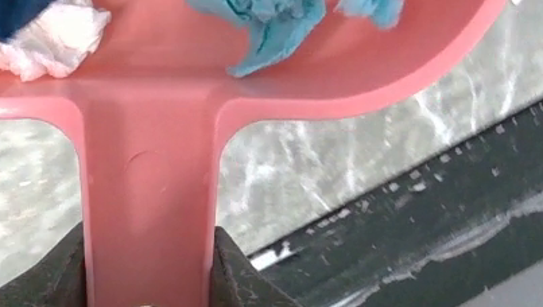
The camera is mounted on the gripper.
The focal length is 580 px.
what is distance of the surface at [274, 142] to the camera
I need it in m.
Roughly 0.372 m
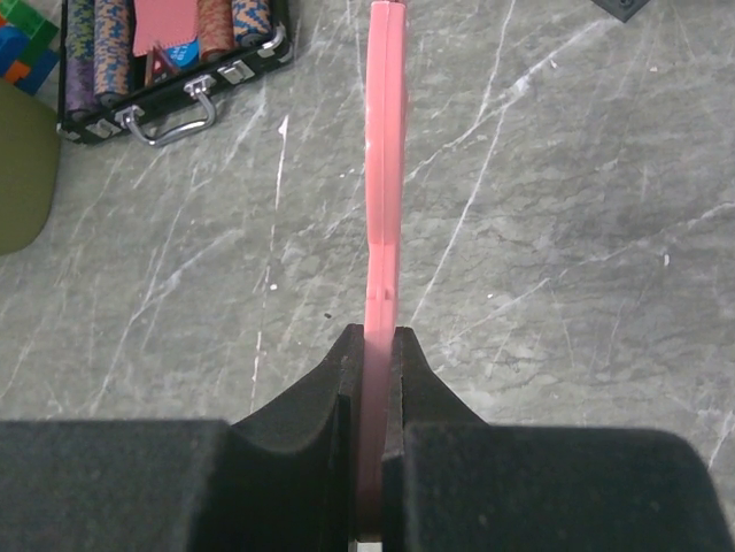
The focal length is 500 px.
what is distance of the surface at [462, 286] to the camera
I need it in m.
Roughly 0.401 m
